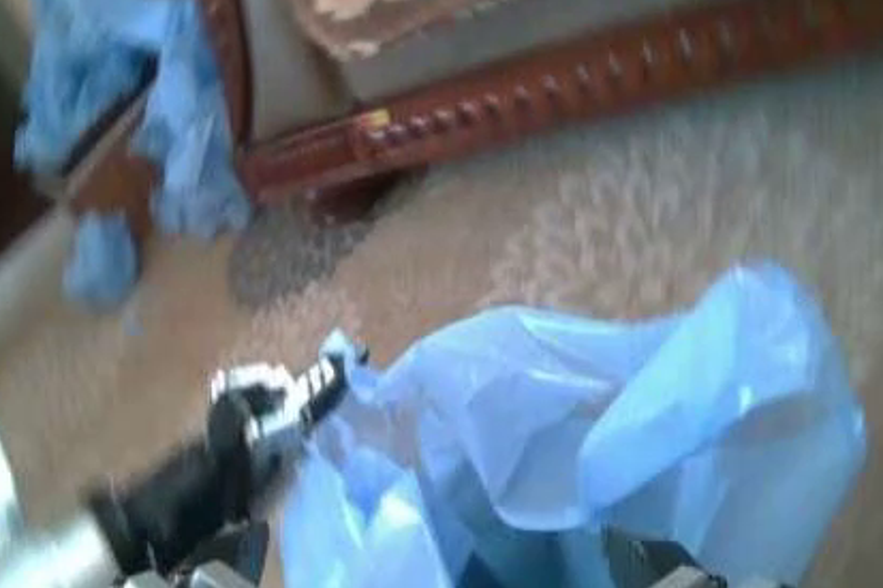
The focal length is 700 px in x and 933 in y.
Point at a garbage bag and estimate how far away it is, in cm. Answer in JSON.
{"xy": [103, 264], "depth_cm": 140.5}
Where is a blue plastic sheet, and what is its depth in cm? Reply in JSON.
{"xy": [99, 18], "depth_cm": 144.8}
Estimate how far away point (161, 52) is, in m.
1.390
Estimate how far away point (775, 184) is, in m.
0.773
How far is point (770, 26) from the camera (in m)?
0.720
